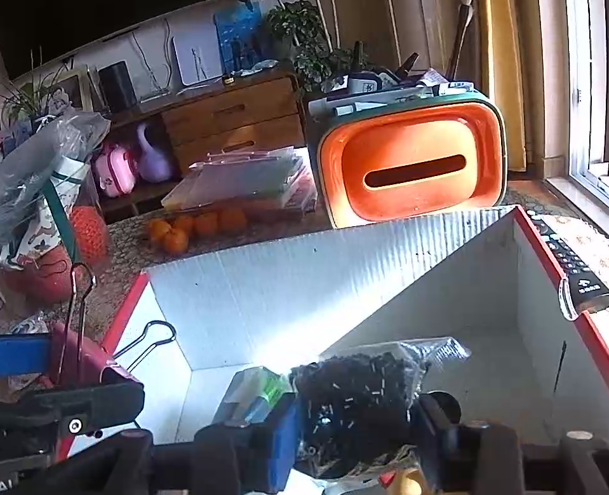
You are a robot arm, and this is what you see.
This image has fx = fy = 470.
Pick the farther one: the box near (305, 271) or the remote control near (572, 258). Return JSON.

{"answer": "remote control"}

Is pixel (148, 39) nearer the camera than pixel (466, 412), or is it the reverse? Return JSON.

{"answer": "pixel (466, 412)"}

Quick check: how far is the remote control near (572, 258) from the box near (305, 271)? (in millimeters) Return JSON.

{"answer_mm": 252}

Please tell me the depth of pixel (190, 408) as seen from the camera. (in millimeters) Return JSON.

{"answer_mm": 354}

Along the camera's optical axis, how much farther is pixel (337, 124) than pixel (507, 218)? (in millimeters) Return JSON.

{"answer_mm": 118}

